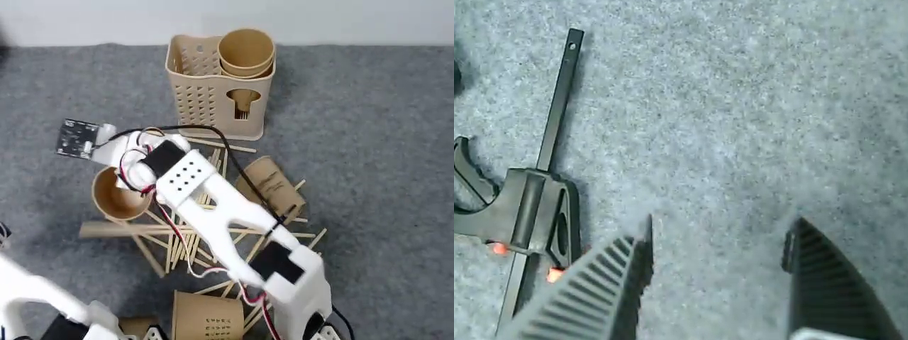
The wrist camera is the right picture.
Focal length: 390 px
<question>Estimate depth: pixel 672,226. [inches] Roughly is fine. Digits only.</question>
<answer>8</answer>
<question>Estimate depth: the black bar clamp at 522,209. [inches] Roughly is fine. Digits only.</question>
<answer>7</answer>
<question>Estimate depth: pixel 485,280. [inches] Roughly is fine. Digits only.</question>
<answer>8</answer>
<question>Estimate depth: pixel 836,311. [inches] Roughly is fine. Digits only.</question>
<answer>3</answer>
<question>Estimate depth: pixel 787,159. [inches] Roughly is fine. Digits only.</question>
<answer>7</answer>
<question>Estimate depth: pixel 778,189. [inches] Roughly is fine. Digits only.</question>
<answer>7</answer>
